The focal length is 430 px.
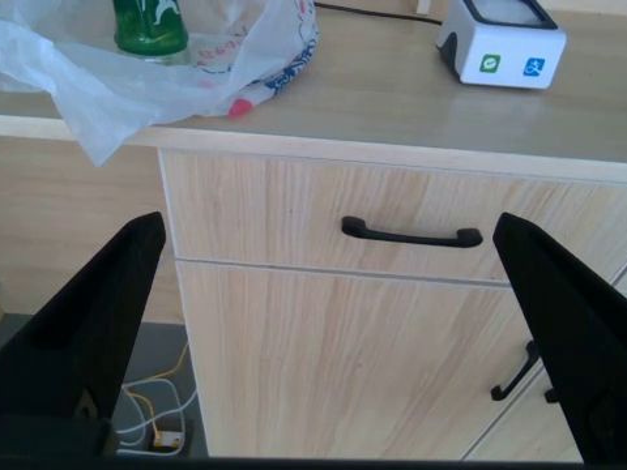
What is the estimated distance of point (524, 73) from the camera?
43.7 cm

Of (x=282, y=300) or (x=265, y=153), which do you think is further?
(x=282, y=300)

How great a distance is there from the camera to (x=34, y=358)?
73mm

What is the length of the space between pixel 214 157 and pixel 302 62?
0.143 m

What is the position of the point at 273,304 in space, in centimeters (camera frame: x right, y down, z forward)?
(-4.4, 7.7, 47.0)

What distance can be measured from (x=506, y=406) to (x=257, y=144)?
0.531 metres

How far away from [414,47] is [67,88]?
1.275ft

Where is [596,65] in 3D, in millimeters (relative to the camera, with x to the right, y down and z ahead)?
(344, -206, 534)

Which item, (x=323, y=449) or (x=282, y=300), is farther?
(x=323, y=449)

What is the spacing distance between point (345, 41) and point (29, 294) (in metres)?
1.126

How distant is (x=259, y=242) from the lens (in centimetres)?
40.8

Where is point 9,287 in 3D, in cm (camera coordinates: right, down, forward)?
(-83.6, 14.6, 114.9)

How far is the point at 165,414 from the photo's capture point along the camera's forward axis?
1.063 metres

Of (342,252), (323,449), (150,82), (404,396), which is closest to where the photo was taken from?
(150,82)

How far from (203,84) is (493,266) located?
0.318 m

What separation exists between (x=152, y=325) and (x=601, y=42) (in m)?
1.186

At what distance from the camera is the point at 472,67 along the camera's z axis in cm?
43.1

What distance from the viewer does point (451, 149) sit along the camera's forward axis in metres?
0.342

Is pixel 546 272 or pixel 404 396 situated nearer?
pixel 546 272

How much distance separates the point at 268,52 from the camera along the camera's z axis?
0.379m

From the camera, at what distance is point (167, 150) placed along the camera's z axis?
1.117 ft

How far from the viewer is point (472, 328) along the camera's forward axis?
1.634 feet

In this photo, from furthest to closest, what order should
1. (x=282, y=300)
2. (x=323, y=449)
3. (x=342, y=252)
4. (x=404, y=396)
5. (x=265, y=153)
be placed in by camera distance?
(x=323, y=449) → (x=404, y=396) → (x=282, y=300) → (x=342, y=252) → (x=265, y=153)
